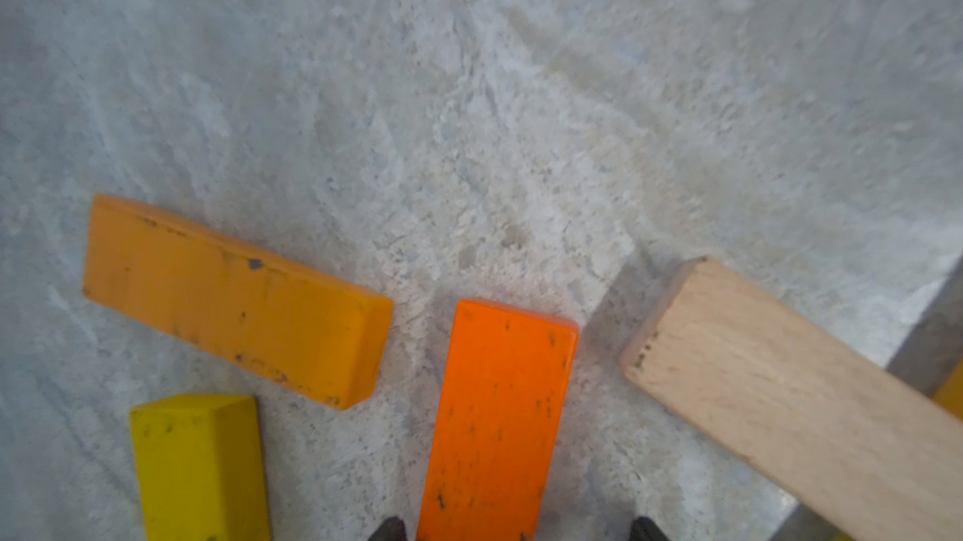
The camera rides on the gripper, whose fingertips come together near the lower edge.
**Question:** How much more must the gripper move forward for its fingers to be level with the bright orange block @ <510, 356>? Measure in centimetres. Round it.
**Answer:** The bright orange block @ <510, 356>: 1 centimetre.

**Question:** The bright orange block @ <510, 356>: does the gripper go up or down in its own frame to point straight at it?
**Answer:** It's up in the gripper's frame.

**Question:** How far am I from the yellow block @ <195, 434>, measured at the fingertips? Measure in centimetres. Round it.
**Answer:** Distance is 9 centimetres.

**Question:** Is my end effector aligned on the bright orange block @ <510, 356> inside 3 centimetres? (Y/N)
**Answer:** N

